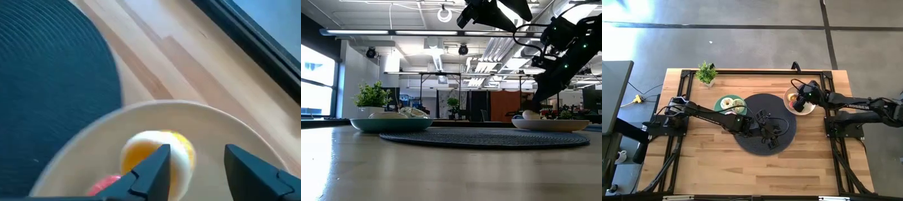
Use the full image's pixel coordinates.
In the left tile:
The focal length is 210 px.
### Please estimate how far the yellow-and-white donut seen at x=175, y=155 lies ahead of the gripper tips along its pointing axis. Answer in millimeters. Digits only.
24

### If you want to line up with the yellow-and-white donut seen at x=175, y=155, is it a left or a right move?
left

